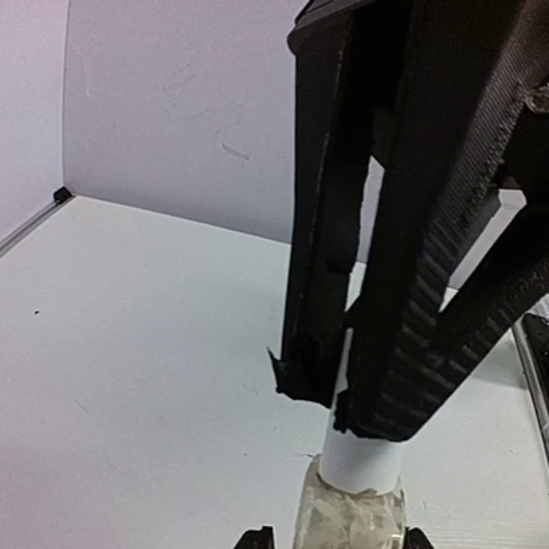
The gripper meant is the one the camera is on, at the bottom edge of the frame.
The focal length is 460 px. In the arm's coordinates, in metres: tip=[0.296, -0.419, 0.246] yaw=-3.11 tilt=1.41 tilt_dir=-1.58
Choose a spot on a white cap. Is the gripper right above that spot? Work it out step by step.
White cap: at (363, 450)
Where the gripper would land: (339, 544)
Error right in the image ≈ -0.003 m
Error up in the image ≈ 0.004 m
Image right, in the arm's axes = (cos(yaw), sin(yaw)) = (cos(-3.11), sin(-3.11)) = (-1.000, -0.032)
Image up, in the arm's axes = (-sin(yaw), cos(yaw)) = (0.032, -1.000)
Move = error right × image right + error up × image up = -0.003 × (-1.000, -0.032) + 0.004 × (0.032, -1.000) = (0.003, -0.004) m
New position = tip + move = (0.296, -0.419) + (0.003, -0.004) = (0.299, -0.423) m
Distance to move = √(0.003² + (-0.004)²) = 0.005 m
Lined up (within 0.02 m)? 0.005 < 0.02, so yes
